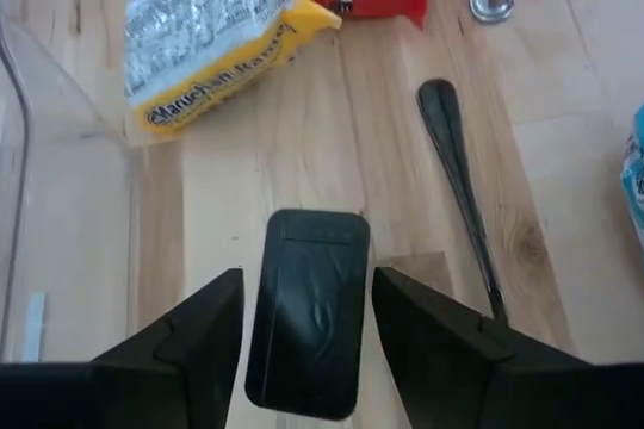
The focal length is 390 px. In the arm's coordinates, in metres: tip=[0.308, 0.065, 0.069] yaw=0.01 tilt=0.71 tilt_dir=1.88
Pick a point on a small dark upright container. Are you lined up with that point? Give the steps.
Small dark upright container: pixel (307, 310)
Spot straight below the gripper: (314, 285)
Offset right in the image ≈ -0.002 m
Offset up in the image ≈ -0.007 m
Image right, in the arm's axes = (cos(yaw), sin(yaw)) = (cos(0.01), sin(0.01)) = (1.000, 0.010)
Image up, in the arm's axes = (-sin(yaw), cos(yaw)) = (-0.010, 1.000)
Move = offset right × image right + offset up × image up = -0.002 × (1.000, 0.010) + (-0.007) × (-0.010, 1.000) = (-0.002, -0.007) m
Goal = tip + move = (0.308, 0.065) + (-0.002, -0.007) = (0.306, 0.058) m
Length of the move = √((-0.002)² + (-0.007)²) = 0.007 m
Lined up (within 0.02 m)? 0.007 < 0.02, so yes
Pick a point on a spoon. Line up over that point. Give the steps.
Spoon: pixel (456, 179)
Spot straight below the gripper: (314, 285)
Offset right in the image ≈ 0.059 m
Offset up in the image ≈ 0.062 m
Image right, in the arm's axes = (cos(yaw), sin(yaw)) = (cos(0.01), sin(0.01)) = (1.000, 0.010)
Image up, in the arm's axes = (-sin(yaw), cos(yaw)) = (-0.010, 1.000)
Move = offset right × image right + offset up × image up = 0.059 × (1.000, 0.010) + 0.062 × (-0.010, 1.000) = (0.058, 0.063) m
Goal = tip + move = (0.308, 0.065) + (0.058, 0.063) = (0.366, 0.128) m
Length of the move = √(0.058² + 0.063²) = 0.086 m
Already lined up (within 0.02 m)? 0.086 ≥ 0.02, so no
